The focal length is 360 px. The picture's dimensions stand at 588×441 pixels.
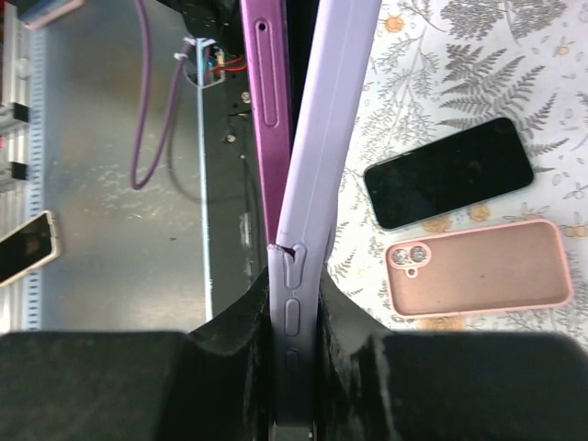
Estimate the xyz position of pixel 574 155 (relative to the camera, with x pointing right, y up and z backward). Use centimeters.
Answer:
(24.2, 6.0, -31.1)

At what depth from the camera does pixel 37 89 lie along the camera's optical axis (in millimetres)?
638

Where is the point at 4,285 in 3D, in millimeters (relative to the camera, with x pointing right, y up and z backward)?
(-503, -104, -610)

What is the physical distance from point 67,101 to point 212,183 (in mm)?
349

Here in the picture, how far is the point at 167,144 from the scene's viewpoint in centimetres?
49.9

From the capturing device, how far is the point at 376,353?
0.033 m

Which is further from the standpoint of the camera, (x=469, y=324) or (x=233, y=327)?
(x=469, y=324)

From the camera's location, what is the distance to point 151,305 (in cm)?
48.4

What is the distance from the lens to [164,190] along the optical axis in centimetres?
49.2

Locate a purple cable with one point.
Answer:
[146,102]

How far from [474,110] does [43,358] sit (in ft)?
1.277

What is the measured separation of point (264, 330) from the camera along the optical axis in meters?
0.079

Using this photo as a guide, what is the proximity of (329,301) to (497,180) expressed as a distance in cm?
29.3

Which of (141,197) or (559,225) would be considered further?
(141,197)

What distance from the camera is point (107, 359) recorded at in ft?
0.107

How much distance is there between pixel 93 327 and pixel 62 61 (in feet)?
1.499

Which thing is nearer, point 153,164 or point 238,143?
point 238,143

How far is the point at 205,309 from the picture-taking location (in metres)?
0.449
